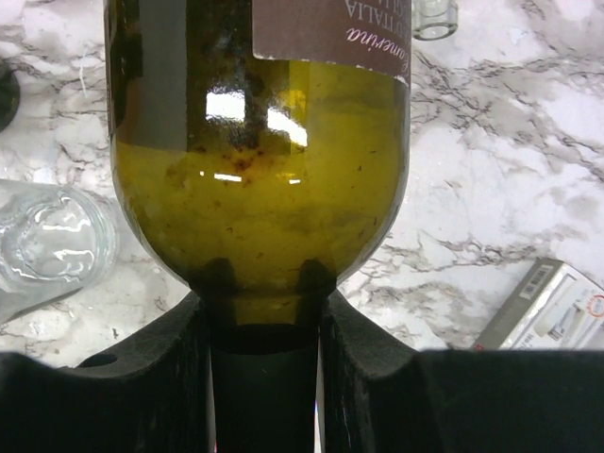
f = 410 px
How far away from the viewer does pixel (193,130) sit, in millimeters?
86mm
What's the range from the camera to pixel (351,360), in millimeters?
70mm
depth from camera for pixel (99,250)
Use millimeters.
317mm
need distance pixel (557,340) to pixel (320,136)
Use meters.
0.32m
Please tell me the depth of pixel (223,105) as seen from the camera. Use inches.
3in
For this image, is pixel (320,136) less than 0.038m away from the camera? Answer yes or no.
No
